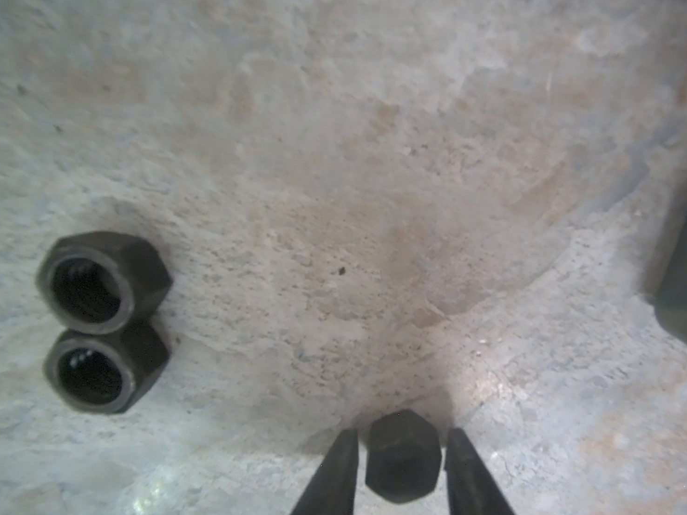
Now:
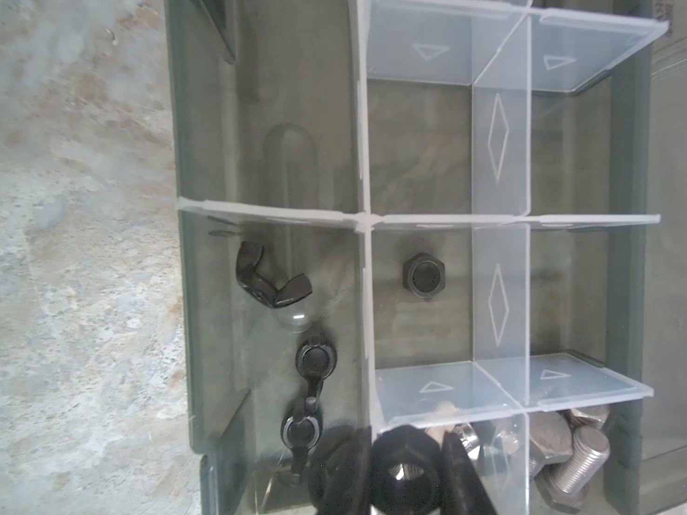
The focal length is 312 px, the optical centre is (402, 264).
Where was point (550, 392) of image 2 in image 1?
out of view
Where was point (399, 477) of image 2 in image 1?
moved
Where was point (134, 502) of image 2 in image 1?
[478, 206]
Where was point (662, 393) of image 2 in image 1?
out of view
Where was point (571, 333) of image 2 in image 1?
out of view
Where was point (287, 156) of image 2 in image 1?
out of view
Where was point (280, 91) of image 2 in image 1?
out of view
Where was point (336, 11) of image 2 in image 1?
out of view
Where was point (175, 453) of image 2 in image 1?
[575, 132]
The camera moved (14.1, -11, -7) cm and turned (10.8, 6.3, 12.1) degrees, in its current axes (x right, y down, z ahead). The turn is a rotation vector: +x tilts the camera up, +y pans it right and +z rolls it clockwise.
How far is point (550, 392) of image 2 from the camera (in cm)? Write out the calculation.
Same point in image 1: out of view, so can't triangulate
Estimated depth: about 14.2 cm
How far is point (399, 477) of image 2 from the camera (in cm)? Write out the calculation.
Same point in image 1: it moved, so can't triangulate
Estimated depth: about 8.7 cm
